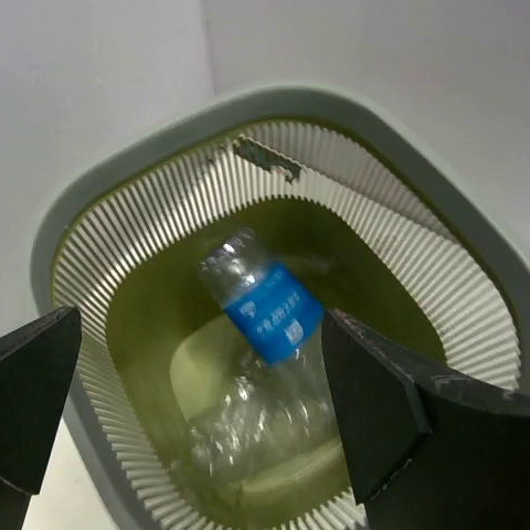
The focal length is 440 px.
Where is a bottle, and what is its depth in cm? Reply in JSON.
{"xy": [273, 416], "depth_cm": 33.4}
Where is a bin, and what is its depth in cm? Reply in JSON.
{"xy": [389, 237], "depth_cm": 31.9}
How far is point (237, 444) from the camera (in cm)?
32.7
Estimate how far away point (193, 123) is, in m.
0.290
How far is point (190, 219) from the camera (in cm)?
35.5
